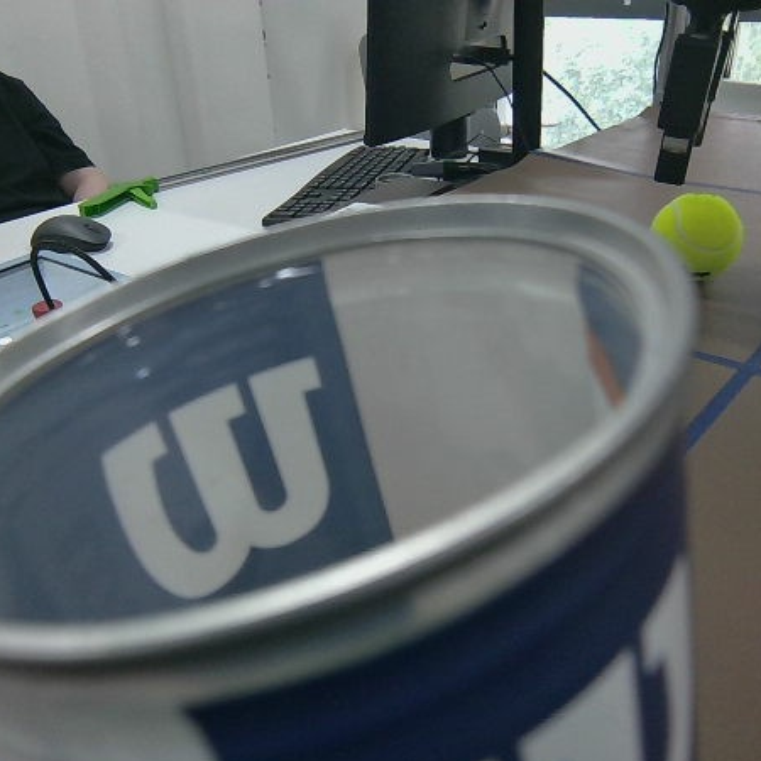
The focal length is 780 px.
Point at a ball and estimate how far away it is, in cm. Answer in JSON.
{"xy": [699, 224], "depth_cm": 59.3}
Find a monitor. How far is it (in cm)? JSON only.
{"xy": [443, 58], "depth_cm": 101.8}
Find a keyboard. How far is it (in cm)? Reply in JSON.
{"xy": [357, 169], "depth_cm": 131.6}
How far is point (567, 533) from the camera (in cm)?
8.3
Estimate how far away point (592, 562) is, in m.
0.09
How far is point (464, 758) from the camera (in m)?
0.08
